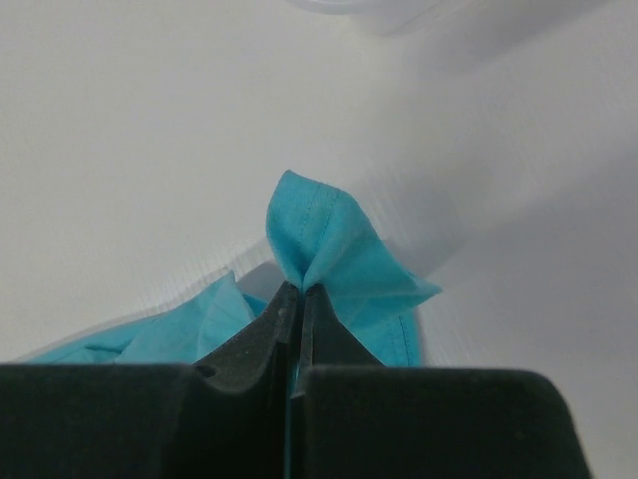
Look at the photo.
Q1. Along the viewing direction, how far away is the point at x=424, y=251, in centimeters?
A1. 22.9

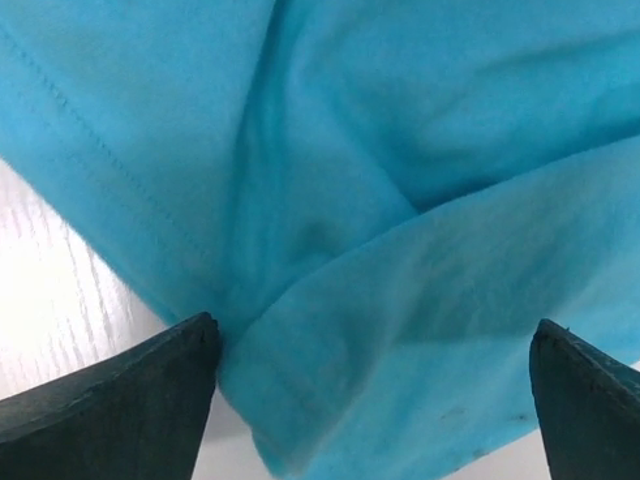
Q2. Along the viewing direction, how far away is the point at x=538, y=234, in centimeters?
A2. 14.8

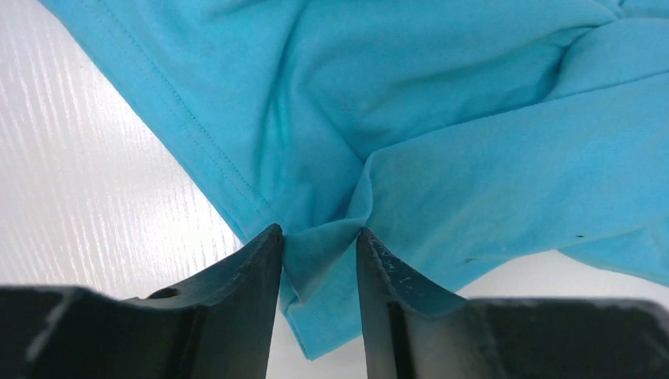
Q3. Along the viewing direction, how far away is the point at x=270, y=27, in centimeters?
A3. 14.7

